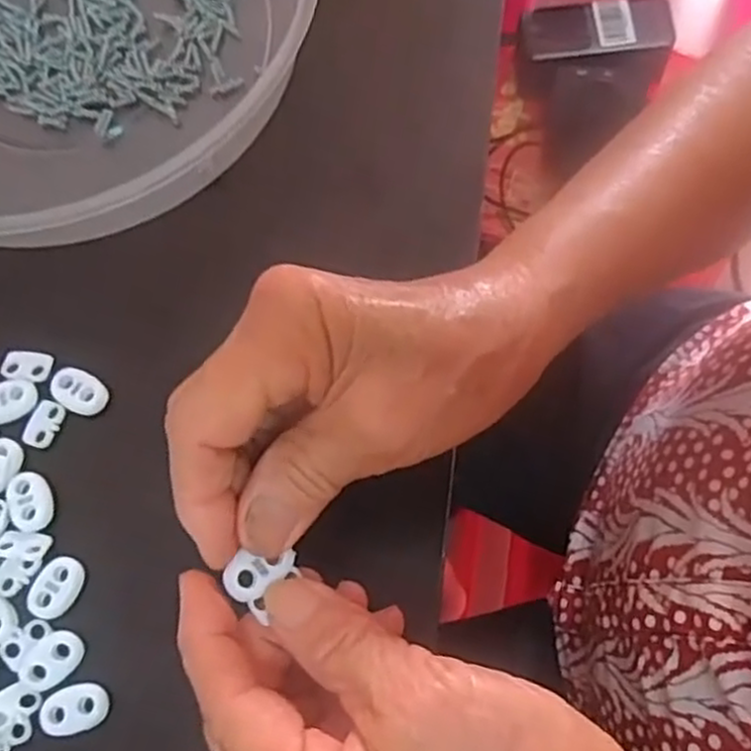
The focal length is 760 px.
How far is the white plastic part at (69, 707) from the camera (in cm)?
25.6
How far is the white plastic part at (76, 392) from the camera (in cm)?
29.0
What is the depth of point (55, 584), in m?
0.267
